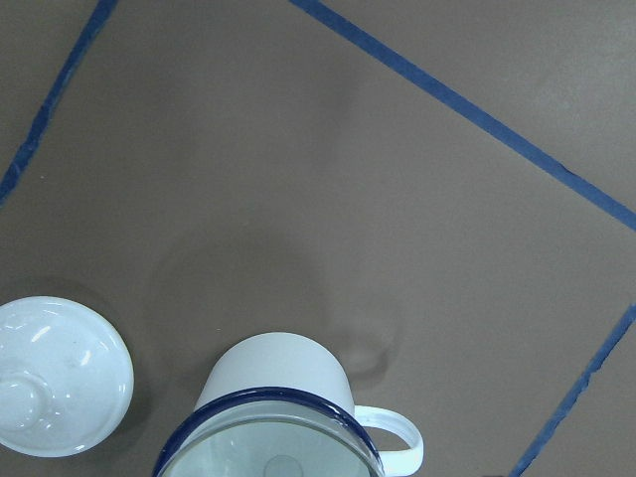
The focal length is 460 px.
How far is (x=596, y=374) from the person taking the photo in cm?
32.0

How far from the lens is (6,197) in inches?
11.29

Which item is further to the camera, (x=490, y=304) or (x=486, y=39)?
(x=490, y=304)

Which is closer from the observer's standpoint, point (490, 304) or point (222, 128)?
point (222, 128)

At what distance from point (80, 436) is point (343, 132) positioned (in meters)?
0.258

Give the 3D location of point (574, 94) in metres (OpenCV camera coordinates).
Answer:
(0.164, -0.093, 0.294)

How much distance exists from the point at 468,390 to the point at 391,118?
190 mm

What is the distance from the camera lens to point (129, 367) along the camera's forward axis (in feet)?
0.983

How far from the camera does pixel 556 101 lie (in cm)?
29.4

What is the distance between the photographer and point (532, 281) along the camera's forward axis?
0.308 meters

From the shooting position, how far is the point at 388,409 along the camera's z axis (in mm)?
316

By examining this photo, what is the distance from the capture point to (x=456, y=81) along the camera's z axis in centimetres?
28.9

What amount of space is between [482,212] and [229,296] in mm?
174

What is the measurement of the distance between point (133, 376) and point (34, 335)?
0.065 meters

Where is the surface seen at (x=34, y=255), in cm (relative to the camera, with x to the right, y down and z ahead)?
(-18.0, 0.9, 29.3)

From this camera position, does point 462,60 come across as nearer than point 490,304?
Yes

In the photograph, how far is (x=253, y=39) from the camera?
0.922ft
